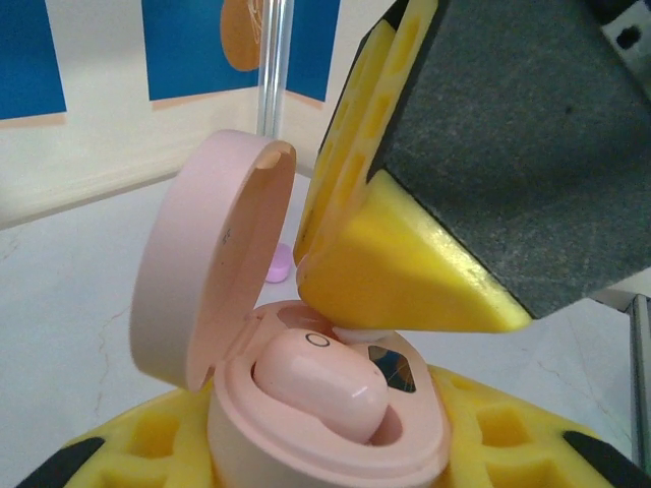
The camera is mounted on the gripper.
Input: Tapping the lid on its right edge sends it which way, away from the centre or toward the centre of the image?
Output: away from the centre
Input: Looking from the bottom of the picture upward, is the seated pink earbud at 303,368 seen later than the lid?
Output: no
